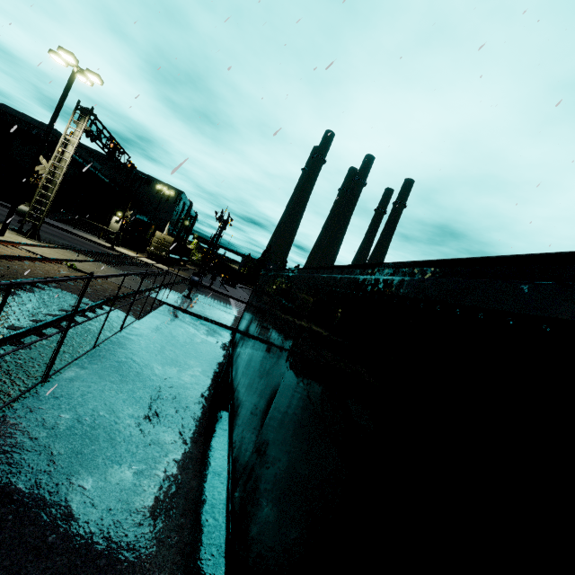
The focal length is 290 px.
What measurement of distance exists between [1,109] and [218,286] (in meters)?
34.7

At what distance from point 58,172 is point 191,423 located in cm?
1894

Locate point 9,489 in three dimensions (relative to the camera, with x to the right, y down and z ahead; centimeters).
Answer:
(-315, 229, 326)

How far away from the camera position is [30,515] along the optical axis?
3201 millimetres

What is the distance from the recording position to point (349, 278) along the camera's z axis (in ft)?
8.14

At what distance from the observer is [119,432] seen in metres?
5.20

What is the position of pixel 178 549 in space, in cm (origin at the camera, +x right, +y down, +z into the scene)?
(-140, 337, 370)

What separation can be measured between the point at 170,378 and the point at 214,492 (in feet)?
13.6

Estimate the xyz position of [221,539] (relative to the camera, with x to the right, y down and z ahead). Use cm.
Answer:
(-94, 358, 408)

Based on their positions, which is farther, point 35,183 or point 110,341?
point 35,183

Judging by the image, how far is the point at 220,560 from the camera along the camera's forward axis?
3.79m

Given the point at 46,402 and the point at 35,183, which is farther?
the point at 35,183

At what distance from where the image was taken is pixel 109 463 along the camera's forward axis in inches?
177

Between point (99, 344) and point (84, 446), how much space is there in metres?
3.74

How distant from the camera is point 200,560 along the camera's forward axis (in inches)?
145

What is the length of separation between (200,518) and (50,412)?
292 centimetres

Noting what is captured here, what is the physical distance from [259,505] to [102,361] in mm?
6246

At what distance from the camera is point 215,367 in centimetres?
1080

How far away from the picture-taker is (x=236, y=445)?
12.5 feet

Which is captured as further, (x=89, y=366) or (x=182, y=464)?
(x=89, y=366)

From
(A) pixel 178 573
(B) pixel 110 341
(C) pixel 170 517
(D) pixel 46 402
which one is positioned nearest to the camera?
(A) pixel 178 573

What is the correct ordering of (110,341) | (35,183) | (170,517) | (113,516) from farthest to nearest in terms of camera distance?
(35,183) > (110,341) > (170,517) > (113,516)

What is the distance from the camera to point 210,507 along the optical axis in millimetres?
4543
